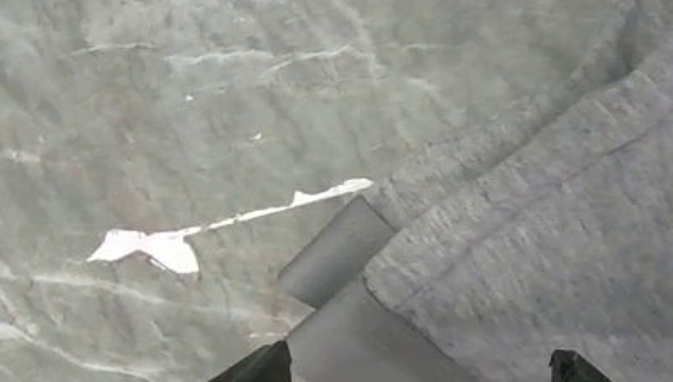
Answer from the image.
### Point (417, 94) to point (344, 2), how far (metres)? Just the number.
0.03

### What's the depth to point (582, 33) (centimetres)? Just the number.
16

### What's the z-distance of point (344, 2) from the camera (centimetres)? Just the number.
18

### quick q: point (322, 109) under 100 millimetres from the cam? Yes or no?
No.

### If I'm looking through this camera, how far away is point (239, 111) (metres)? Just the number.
0.19

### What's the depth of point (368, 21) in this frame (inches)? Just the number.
7

